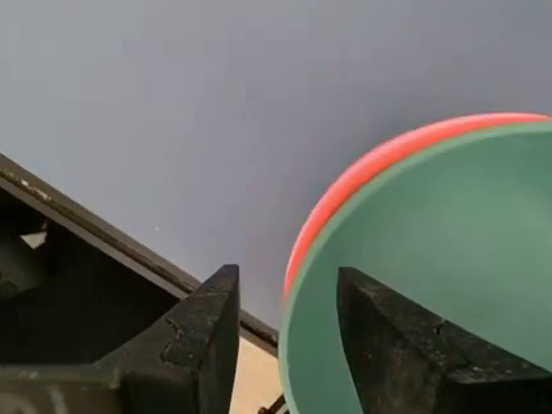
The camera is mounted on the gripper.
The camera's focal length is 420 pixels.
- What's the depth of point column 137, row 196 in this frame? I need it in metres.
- Somewhere near 0.238 meters.
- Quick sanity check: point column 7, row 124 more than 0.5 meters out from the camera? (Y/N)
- N
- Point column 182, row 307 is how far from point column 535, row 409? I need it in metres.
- About 0.056 meters, straight-line.
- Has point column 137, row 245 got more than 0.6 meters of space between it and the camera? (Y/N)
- N
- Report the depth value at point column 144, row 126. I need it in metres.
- 0.222 meters.
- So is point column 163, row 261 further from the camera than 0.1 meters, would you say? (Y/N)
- Y
